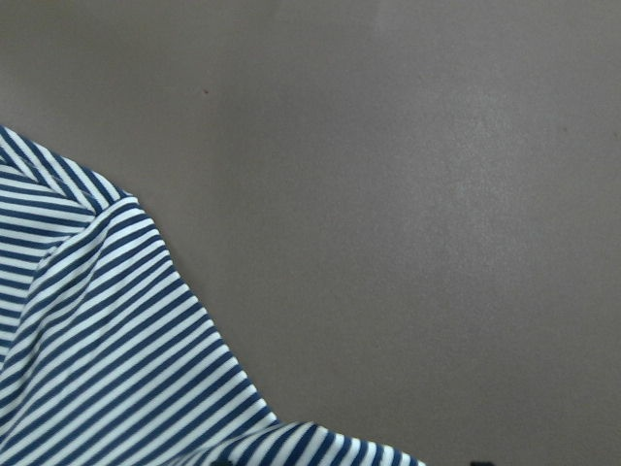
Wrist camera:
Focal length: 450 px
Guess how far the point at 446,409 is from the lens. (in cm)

16.6 centimetres

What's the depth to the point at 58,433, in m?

0.171 metres

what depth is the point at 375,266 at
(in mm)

187 millimetres

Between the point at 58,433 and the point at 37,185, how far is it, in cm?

11.1 centimetres

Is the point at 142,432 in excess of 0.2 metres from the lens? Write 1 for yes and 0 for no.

0

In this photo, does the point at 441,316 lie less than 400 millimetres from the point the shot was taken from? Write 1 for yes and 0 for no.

1

